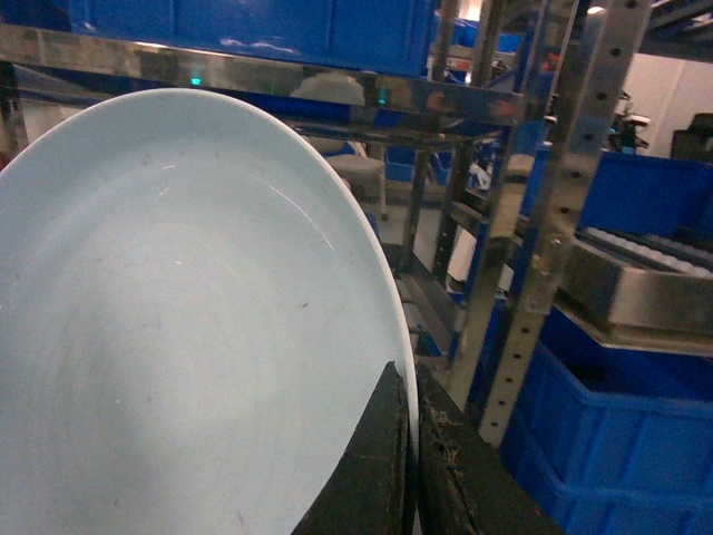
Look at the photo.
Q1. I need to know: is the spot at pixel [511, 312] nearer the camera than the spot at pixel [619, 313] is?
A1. no

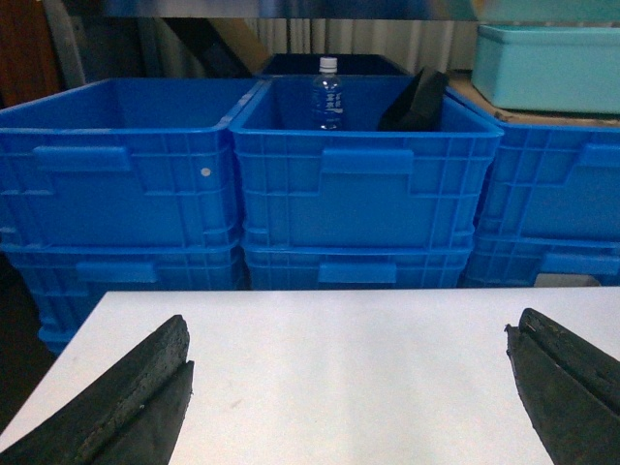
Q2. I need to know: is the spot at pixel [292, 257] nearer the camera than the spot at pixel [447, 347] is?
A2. no

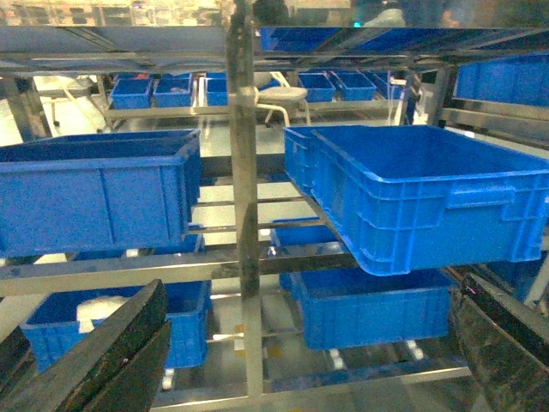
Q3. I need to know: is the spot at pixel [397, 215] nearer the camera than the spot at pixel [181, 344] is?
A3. yes

